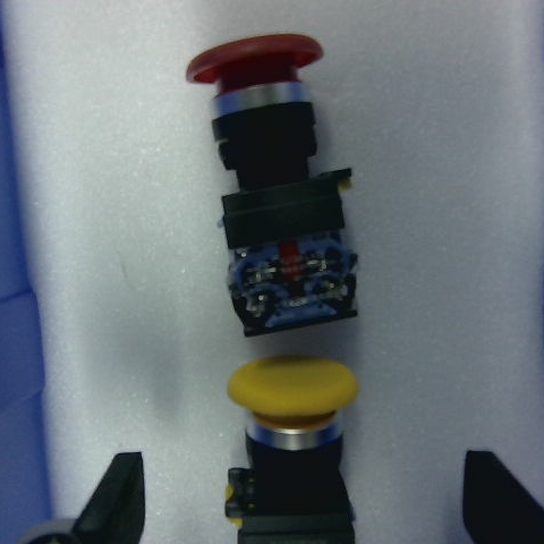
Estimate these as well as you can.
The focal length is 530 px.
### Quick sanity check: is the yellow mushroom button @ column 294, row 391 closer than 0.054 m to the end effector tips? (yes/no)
Yes

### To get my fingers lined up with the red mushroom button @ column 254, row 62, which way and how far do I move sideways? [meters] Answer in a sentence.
Relative to the jaws, the side-to-side position of the red mushroom button @ column 254, row 62 is 0.016 m to the left.

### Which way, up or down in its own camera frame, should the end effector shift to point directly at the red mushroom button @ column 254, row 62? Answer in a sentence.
Judging by the wrist camera, the tool tip reaches alignment with the red mushroom button @ column 254, row 62 by moving up.

